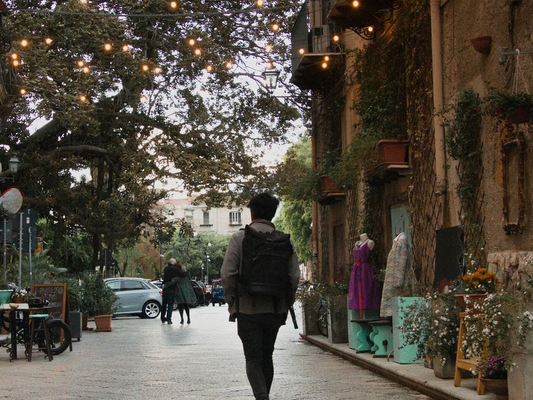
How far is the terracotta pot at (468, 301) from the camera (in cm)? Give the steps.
Endpoints: (454, 296), (487, 295)
Physical span ≈ 31.6 cm
Span in pixels = √((487 - 454)² + (296 - 295)²) = 33 px
Focal length ≈ 940 px
Distance from the camera = focal length × physical span / span in pixels = 940 × 31.6 / 33 = 900.1 cm
